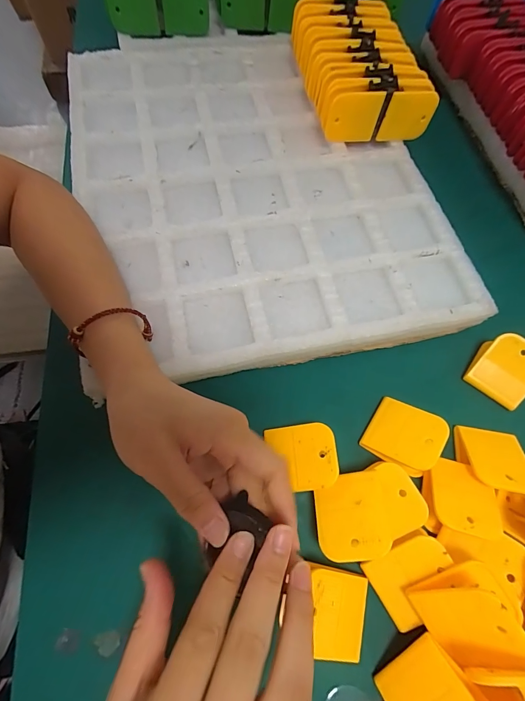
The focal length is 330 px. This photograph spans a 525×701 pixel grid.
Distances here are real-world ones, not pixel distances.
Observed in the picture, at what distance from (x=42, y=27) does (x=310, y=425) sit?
1965 millimetres

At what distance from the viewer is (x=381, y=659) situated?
21.3cm

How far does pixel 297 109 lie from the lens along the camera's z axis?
1.316ft

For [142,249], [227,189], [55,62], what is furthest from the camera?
[55,62]

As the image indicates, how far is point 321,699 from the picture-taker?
205 millimetres

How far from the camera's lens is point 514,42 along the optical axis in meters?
0.39

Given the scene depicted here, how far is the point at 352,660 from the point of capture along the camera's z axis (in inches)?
8.10

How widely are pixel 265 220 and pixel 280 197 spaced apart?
41 millimetres

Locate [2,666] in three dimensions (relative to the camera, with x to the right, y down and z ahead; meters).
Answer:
(-0.245, 0.299, 0.308)

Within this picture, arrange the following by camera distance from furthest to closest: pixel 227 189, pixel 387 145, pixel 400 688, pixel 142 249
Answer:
pixel 387 145 > pixel 227 189 > pixel 142 249 > pixel 400 688

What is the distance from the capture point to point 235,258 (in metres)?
0.30

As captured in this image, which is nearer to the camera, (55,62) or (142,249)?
(142,249)

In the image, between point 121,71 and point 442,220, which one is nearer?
point 442,220

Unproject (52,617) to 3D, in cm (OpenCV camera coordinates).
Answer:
(-13.8, 17.6, 21.5)

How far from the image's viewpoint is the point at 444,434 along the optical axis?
0.822 feet

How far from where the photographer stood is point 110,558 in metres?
0.23

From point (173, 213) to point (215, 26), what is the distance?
340mm

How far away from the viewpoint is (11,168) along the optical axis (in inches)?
10.25

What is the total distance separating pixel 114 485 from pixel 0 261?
0.36 m

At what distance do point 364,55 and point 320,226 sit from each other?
0.20 meters

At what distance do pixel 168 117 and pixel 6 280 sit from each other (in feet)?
0.93

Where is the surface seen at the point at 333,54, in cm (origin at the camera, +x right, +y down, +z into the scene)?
(7.5, -31.2, 36.6)

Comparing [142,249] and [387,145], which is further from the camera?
[387,145]
